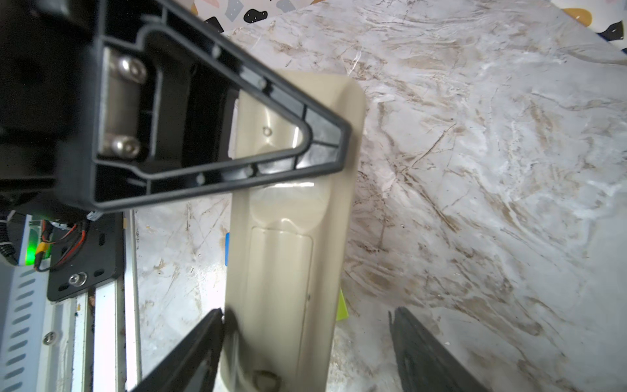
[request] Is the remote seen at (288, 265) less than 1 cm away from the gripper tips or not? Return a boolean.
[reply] False
